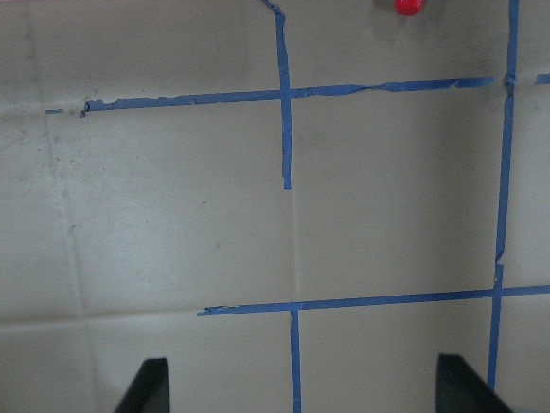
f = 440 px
Operator: What's the camera depth reading for point x=331, y=404 in millimeters? Just the number.
Robot: 542
Operator: Estimate how far from the lens point x=487, y=287 is. Use millimeters. Just the number.
Robot: 518
Operator: Point x=55, y=230 closer than 700 mm to the lens?
Robot: yep
Operator: Distance of point x=42, y=171 from the lens in millimeters? Just the number.
Robot: 470
Operator: In this photo, does point x=24, y=62 lie less than 1000 mm from the point the shot was taken from?
Robot: yep
Operator: Tell me the distance from the viewpoint to point x=114, y=112. Use millimeters. Just the number.
Robot: 460
Operator: From the camera, how far is point x=451, y=296 in millimeters? Just the number.
Robot: 518
Operator: Judging from the image, how far is point x=55, y=230 from point x=451, y=296 in millimeters? Just the number.
Robot: 457
